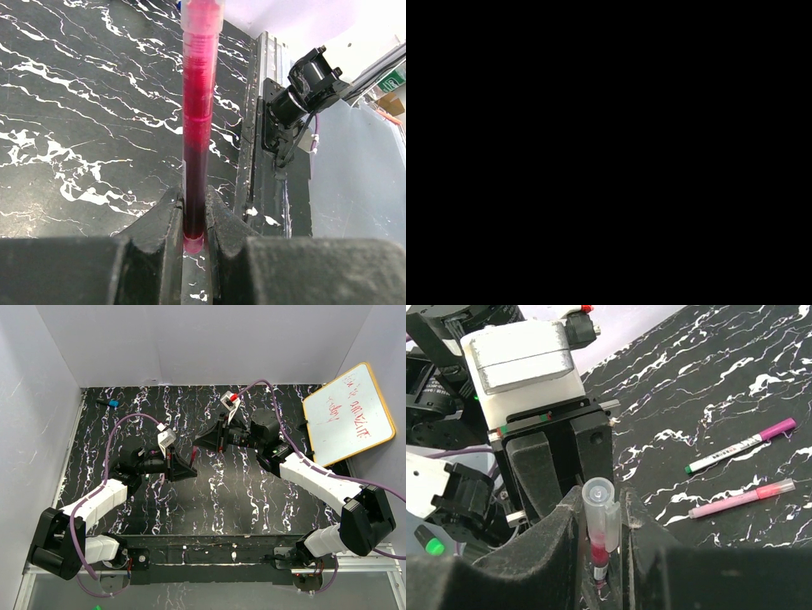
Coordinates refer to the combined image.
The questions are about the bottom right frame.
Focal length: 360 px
Seen from the wrist camera, the magenta cap near (778, 428) is offset from the fingertips by 0.197 m to the right.
The approach-axis offset between the TCP and the magenta cap near (778, 428) is 0.212 m.
